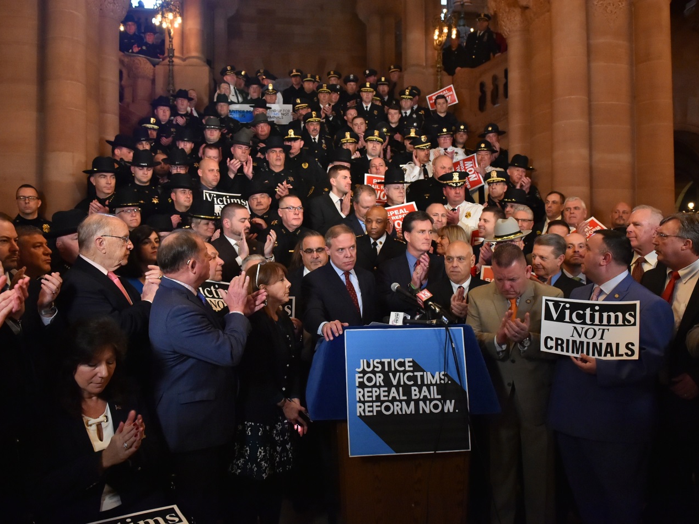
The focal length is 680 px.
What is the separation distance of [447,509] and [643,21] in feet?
31.5

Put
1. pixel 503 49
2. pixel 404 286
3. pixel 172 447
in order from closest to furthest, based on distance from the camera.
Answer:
pixel 172 447
pixel 404 286
pixel 503 49

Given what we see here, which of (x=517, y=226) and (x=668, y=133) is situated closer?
(x=517, y=226)

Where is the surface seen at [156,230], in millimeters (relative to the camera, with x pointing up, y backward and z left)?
(309, -6642, 1899)

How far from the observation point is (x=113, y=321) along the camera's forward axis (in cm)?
384

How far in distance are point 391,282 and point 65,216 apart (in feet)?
9.56

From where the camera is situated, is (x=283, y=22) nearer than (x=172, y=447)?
No

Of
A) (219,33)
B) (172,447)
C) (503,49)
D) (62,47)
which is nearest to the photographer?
(172,447)

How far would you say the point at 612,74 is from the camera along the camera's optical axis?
10919mm

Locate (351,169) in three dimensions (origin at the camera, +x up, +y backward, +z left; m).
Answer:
(1.42, -10.39, -0.04)

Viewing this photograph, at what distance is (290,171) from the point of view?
30.8 feet

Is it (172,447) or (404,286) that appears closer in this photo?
(172,447)

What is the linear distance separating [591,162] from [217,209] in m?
6.45

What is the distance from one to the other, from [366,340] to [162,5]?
16.1 metres

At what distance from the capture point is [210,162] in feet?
27.8

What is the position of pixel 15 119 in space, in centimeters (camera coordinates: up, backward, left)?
(195, -921, 456)

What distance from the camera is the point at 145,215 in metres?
8.25

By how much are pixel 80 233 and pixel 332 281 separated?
6.40ft

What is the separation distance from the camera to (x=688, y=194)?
17292mm

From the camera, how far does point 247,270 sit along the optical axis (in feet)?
16.3

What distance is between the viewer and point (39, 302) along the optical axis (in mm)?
4162

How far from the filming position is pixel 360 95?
49.1ft

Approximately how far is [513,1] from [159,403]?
10839mm
